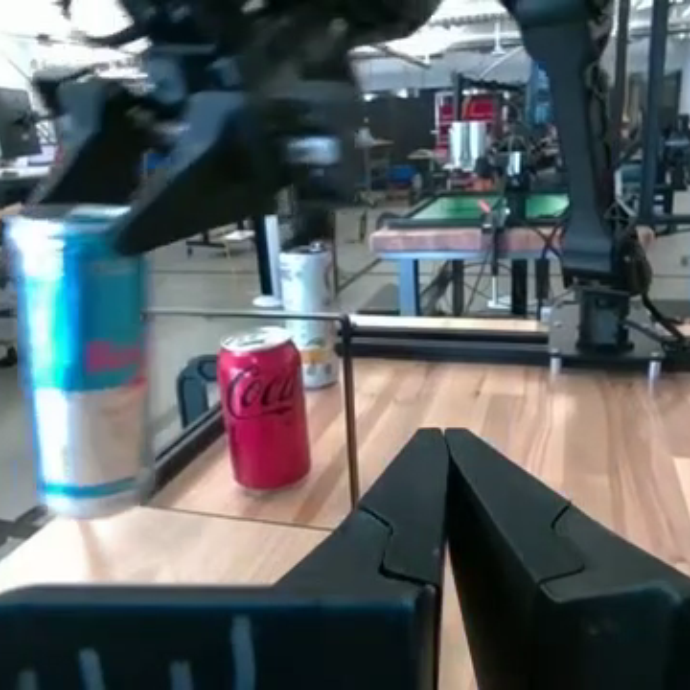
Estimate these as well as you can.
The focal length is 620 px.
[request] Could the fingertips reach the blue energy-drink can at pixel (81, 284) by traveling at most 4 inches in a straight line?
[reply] no
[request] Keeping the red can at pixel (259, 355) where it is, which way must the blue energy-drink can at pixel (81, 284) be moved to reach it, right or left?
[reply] right
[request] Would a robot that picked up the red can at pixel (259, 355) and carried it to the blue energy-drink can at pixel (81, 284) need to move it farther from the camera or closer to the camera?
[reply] closer
